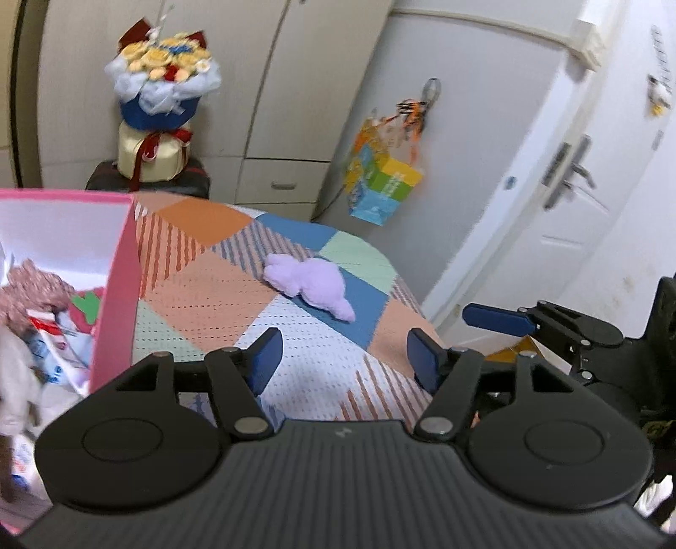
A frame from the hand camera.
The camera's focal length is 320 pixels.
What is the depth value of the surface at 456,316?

90.5 centimetres, roughly.

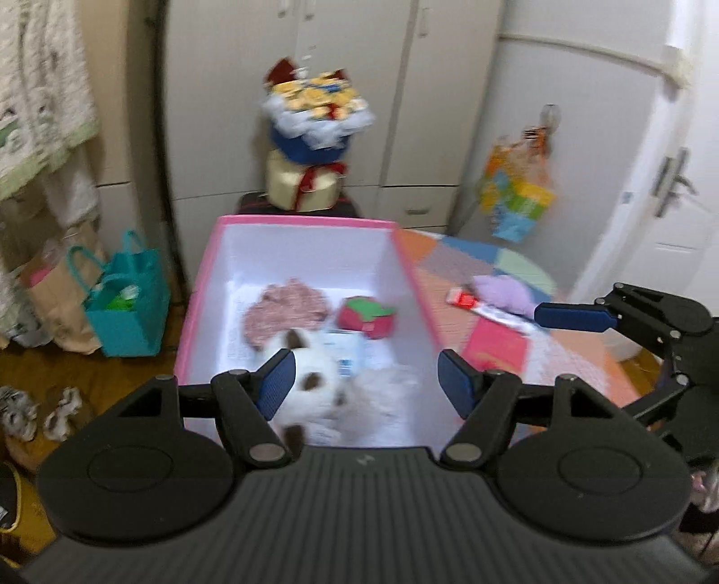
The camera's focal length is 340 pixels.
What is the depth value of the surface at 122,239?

100.6 centimetres, roughly.

